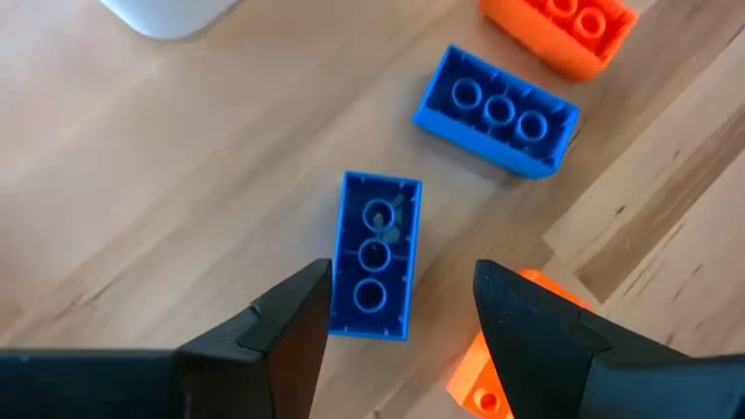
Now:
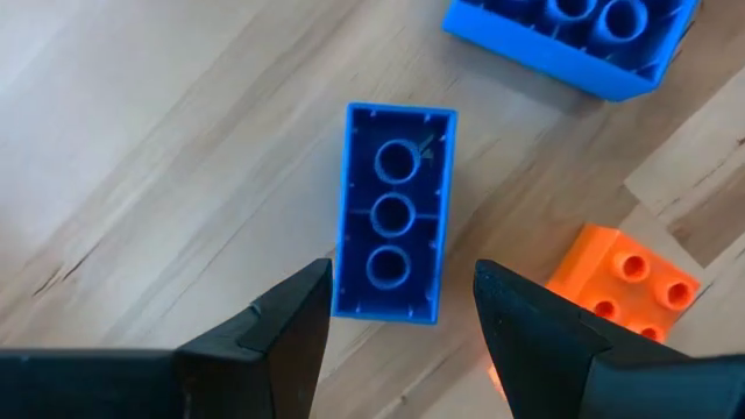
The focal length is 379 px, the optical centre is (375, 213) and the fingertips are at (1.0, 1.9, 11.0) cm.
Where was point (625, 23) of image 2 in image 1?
[534, 129]
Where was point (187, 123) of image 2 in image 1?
[209, 180]
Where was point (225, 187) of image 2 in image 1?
[237, 231]
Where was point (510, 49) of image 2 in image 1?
[459, 140]
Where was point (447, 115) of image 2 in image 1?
[415, 184]
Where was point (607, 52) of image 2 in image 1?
[523, 147]
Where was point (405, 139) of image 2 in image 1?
[385, 199]
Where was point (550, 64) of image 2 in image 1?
[487, 152]
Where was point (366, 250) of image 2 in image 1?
[353, 282]
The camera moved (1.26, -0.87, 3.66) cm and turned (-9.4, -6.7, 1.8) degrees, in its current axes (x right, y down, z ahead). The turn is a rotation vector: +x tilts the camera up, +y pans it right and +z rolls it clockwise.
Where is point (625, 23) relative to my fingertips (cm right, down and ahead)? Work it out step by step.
Same point in image 1: (534, 129)
Lens distortion: small
Without the rotation = (534, 129) rotated by (9.4, 6.7, -1.8) degrees = (596, 47)
Disparity in x = 596 − 625 = -29 px
Pixels from centre = 596 − 375 = 221 px
Depth = (focal length × move right − pixels from centre × move ahead) / disparity = (379 × 1.26 − 221 × 3.66) / (-29) = (477.54 − 808.86) / (-29) = -331.32 / (-29) = 11.4 cm
Right of the camera ≈ 7.7 cm
Down from the camera ≈ -5.8 cm
From the fingertips = (right, down, depth) − fingertips = (7.7, -5.8, 11.4) − (1.0, 1.9, 11.0) = (6.7, -7.7, 0.4) cm
Between the fingers? no
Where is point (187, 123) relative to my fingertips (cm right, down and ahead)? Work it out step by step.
Same point in image 1: (209, 180)
Lens distortion: small
Without the rotation = (209, 180) rotated by (9.4, 6.7, -1.8) degrees = (254, 123)
Disparity in x = 254 − 187 = 67 px
Pixels from centre = 254 − 375 = -121 px
Depth = (focal length × move right − pixels from centre × move ahead) / disparity = (379 × 1.26 − (-121) × 3.66) / 67 = (477.54 − (-442.86)) / 67 = 920.4 / 67 = 13.7 cm
Right of the camera = (x − centre x) × depth / focal length = (187 − 375) × 13.7 / 379 = -6.8 cm
Down from the camera = (y − centre y) × depth / focal length = (123 − 213) × 13.7 / 379 = -3.3 cm
From the fingertips = (right, down, depth) − fingertips = (-6.8, -3.3, 13.7) − (1.0, 1.9, 11.0) = (-7.8, -5.2, 2.7) cm
Between the fingers? no
